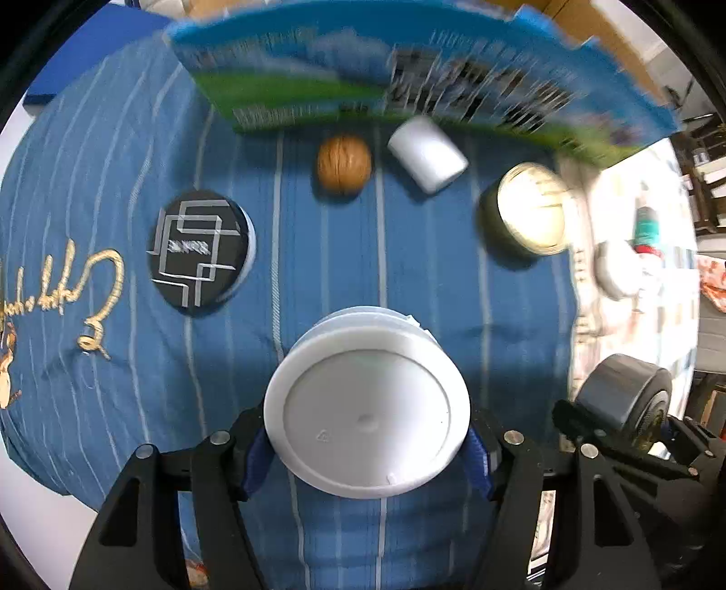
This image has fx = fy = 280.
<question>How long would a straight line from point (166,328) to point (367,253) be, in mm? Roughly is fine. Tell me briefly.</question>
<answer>It comes to 149 mm.</answer>
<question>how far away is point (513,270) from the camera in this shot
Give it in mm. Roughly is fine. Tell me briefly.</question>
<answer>171 mm.</answer>
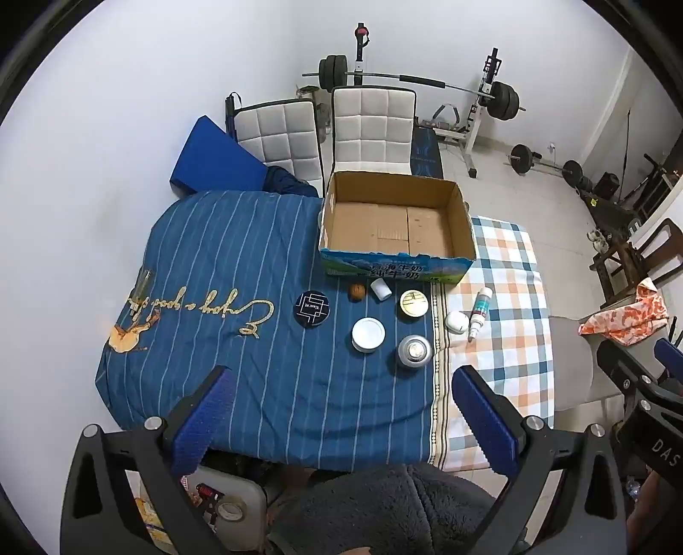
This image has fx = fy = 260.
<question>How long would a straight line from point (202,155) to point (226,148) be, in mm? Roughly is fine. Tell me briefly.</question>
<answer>It comes to 119 mm.</answer>
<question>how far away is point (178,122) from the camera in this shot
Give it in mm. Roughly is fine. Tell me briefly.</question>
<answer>597 mm.</answer>
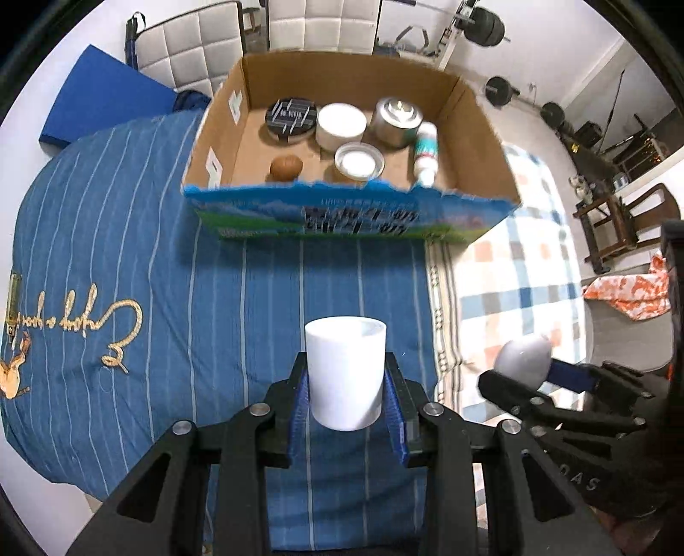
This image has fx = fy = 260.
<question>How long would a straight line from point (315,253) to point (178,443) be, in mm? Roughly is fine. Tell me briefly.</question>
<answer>It comes to 267 mm.</answer>
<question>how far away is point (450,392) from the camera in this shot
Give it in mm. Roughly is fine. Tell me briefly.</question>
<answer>288 mm.</answer>
